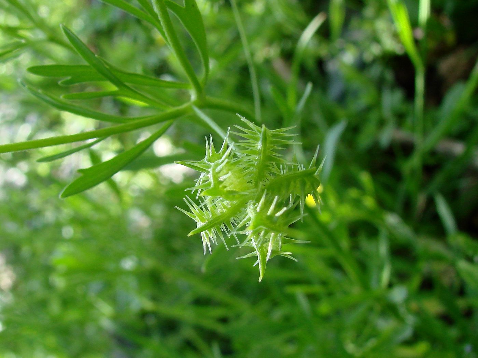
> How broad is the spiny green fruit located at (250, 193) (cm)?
1.3 centimetres
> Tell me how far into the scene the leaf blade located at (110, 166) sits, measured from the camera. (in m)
0.070 metres
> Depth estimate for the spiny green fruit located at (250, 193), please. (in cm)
5.6 centimetres
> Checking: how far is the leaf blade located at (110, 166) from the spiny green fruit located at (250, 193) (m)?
0.020 metres
